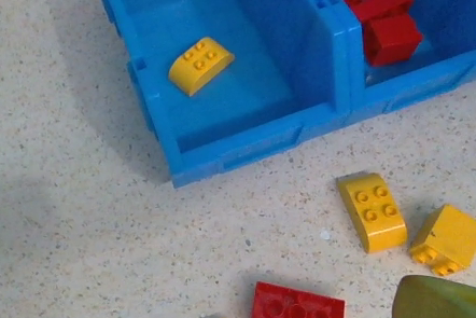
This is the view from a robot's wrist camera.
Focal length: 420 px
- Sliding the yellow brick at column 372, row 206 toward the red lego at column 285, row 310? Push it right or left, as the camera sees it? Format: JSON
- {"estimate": "left"}
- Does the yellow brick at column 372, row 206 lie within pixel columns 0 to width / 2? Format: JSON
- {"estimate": "no"}
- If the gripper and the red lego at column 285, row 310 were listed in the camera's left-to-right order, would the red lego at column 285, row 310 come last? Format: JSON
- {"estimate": "yes"}
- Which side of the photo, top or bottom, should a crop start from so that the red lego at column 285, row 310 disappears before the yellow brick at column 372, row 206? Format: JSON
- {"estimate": "bottom"}
